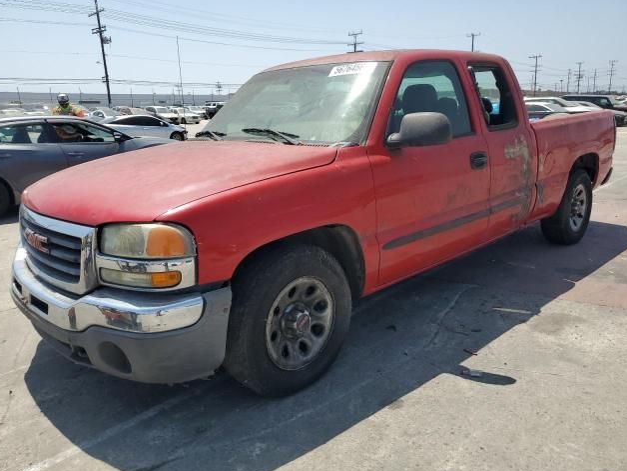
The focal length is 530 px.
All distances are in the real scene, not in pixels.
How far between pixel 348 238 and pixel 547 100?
23333 mm

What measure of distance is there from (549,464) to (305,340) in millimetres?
1320

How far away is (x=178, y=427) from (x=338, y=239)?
1319 millimetres

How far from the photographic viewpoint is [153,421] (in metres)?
2.75

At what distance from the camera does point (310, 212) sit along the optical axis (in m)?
2.77

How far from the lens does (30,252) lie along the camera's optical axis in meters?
2.96

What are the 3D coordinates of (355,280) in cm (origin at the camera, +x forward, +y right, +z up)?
(325, 26, -27)

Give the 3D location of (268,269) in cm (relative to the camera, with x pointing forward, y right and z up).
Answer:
(264, -22, -17)

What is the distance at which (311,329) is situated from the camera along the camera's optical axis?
302cm

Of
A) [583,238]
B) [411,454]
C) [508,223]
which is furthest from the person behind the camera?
[583,238]

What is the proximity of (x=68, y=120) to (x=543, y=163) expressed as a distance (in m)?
7.04

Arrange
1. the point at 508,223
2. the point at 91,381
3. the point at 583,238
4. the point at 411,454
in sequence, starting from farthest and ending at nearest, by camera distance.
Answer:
the point at 583,238
the point at 508,223
the point at 91,381
the point at 411,454

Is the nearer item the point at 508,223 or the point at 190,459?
the point at 190,459

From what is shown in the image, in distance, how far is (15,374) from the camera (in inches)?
129

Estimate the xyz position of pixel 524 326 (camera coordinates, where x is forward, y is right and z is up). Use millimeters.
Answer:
(3745, 1479, -636)

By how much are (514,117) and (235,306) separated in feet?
10.1

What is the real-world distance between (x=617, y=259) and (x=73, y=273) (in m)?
4.91

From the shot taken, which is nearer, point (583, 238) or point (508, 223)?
point (508, 223)

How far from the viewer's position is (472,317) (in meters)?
3.91

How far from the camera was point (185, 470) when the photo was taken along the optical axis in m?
2.37

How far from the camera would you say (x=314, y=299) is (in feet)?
9.77

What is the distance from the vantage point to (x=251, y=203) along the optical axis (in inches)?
99.6

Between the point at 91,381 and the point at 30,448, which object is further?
the point at 91,381
